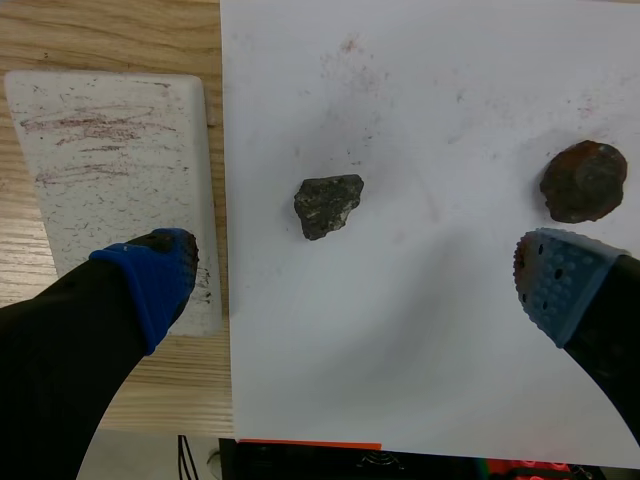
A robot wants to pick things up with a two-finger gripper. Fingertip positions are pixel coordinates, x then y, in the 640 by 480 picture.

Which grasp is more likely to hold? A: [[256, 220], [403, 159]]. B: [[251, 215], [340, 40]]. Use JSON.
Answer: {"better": "A", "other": "misses"}

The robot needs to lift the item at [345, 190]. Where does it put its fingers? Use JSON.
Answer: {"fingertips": [[266, 196], [389, 202]]}

